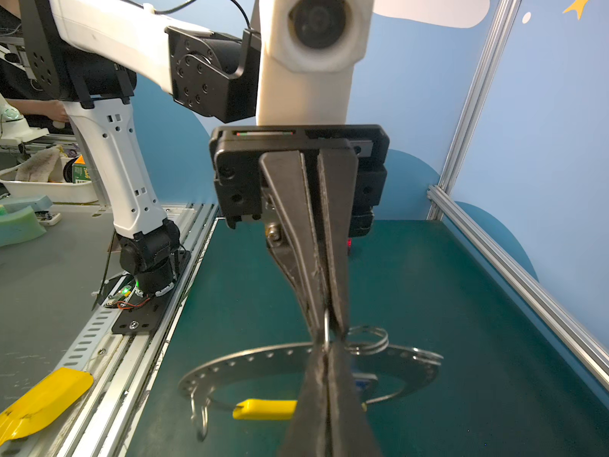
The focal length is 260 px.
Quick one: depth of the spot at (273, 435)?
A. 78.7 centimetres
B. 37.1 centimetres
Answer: B. 37.1 centimetres
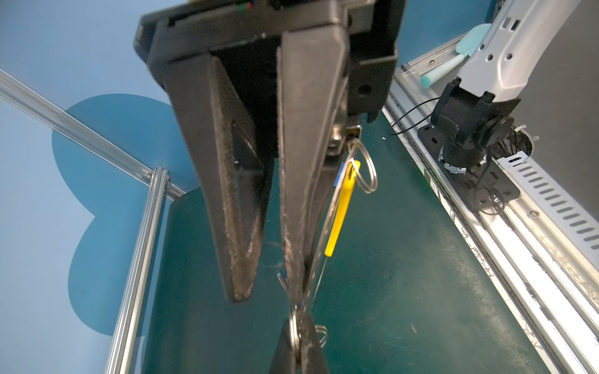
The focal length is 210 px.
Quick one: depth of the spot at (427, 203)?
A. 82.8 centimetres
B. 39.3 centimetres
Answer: B. 39.3 centimetres
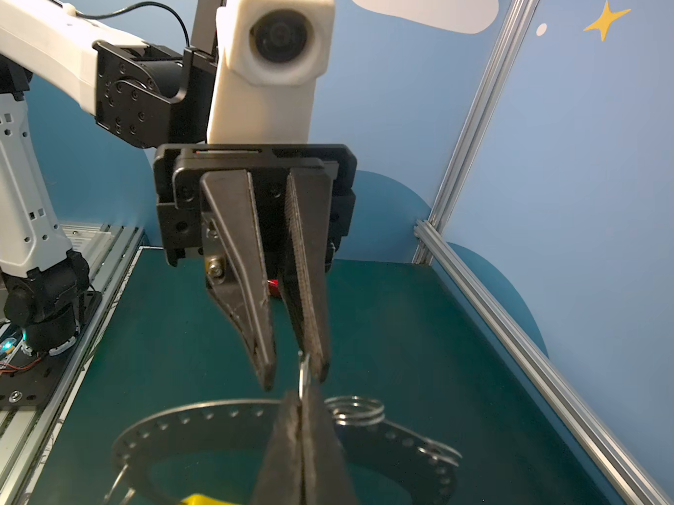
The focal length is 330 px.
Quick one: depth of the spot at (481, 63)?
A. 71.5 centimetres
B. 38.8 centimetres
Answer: A. 71.5 centimetres
